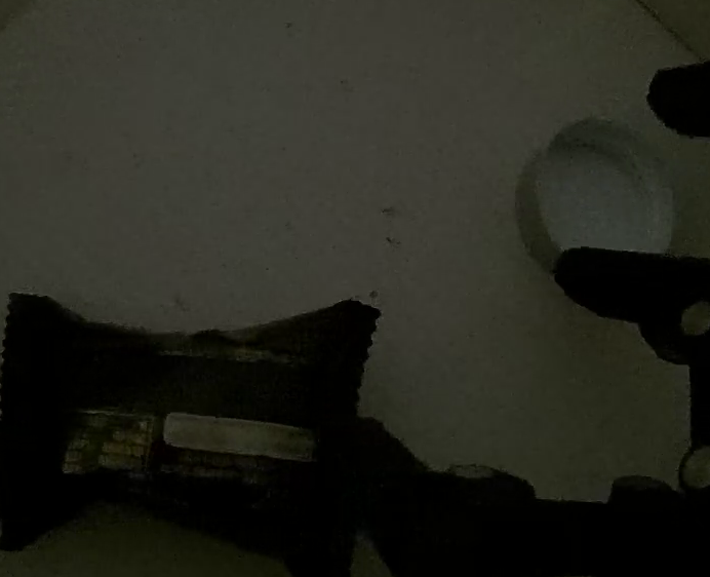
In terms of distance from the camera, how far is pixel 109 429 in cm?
13.9

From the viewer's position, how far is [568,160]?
18.3 cm

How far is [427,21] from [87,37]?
3.55 inches

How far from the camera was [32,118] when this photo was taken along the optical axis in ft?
0.575

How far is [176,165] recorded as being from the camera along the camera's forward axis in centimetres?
17.9

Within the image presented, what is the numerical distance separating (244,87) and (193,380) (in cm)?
8.0

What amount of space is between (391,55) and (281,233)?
57 mm

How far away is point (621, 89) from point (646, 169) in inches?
1.26

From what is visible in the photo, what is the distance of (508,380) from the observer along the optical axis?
0.592ft

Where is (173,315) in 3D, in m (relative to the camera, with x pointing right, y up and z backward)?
(-0.041, -0.006, -0.172)

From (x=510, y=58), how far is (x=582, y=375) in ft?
0.278

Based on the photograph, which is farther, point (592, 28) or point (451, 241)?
point (592, 28)

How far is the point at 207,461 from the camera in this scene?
13.8cm

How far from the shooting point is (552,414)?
0.593 feet

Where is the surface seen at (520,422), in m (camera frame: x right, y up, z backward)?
(0.040, -0.031, -0.179)

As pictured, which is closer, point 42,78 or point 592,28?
point 42,78

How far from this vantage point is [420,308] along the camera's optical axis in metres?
0.181

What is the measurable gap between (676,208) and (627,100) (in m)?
0.033

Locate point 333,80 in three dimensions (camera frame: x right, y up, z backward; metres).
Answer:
(-0.004, 0.052, -0.190)

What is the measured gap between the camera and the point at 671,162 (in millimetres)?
201
